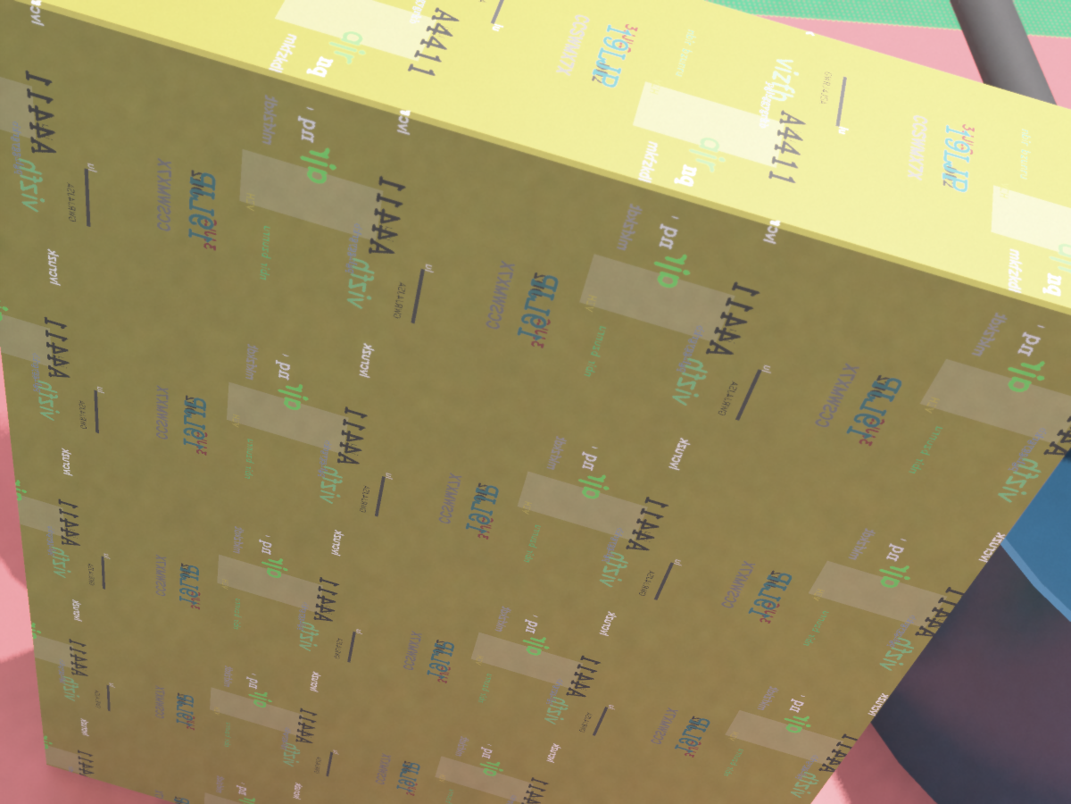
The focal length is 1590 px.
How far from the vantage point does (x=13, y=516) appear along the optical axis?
54.2 cm

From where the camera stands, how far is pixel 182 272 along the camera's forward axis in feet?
1.010

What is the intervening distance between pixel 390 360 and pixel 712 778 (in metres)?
0.157

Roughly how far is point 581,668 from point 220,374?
11.6 cm

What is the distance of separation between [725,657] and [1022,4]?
92.01 inches

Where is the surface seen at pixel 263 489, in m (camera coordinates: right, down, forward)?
(-0.061, 0.020, 0.355)

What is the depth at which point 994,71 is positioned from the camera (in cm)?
60.0

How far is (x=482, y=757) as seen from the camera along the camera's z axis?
0.423 m

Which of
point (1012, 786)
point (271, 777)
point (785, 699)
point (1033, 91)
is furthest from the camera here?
point (1033, 91)

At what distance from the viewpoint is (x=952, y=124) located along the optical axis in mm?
292

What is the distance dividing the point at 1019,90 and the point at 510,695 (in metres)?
0.329

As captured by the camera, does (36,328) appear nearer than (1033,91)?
Yes

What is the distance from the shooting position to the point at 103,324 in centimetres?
32.5

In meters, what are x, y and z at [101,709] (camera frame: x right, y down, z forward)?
(-0.124, 0.088, 0.452)

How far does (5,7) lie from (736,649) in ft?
0.671

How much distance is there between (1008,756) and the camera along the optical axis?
0.500 metres

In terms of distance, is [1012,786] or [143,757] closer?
[143,757]

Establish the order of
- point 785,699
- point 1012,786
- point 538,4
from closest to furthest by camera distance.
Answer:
point 538,4
point 785,699
point 1012,786

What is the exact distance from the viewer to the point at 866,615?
0.340m

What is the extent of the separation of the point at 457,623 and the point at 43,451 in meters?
0.104

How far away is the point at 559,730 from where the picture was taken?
40.4 cm

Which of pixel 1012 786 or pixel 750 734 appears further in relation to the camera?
pixel 1012 786

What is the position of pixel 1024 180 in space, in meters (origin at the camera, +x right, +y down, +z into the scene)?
(0.088, -0.040, 0.286)
